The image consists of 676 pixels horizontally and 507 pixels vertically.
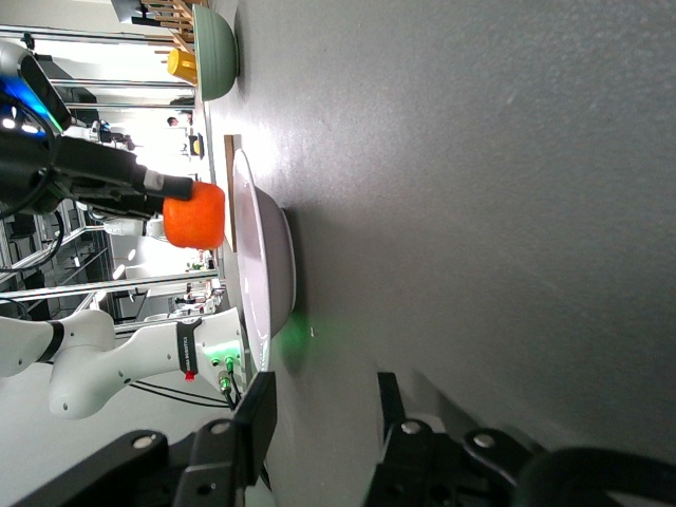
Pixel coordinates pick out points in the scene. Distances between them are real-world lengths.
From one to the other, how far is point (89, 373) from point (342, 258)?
77.9 cm

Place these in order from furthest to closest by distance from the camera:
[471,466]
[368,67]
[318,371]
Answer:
[318,371]
[368,67]
[471,466]

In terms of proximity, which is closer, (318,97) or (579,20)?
(579,20)

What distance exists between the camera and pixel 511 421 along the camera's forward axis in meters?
0.115

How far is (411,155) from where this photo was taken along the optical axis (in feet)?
0.505

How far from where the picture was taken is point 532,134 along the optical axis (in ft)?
0.322

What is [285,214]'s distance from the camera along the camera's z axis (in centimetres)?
38.1

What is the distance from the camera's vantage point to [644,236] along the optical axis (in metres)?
0.076

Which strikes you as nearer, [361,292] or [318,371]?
[361,292]

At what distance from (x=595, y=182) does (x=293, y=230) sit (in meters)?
0.290

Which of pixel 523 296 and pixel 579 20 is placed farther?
pixel 523 296

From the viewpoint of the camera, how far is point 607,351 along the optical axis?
8.5cm

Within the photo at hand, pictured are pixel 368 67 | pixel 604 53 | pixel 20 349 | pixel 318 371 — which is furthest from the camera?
pixel 20 349

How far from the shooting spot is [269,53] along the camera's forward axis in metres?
0.378

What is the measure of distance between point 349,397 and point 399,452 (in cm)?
15.9

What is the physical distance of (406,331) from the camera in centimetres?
17.3

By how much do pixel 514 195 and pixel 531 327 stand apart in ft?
0.113

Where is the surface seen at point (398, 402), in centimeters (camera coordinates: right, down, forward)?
(1.9, 4.8, 13.2)

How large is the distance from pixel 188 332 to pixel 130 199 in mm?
528

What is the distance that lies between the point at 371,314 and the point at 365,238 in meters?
0.039

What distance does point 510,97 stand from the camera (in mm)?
104

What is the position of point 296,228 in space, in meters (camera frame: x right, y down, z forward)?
(-0.038, -0.022, 0.344)

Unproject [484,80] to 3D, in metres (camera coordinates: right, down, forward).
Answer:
(0.040, -0.048, 0.112)
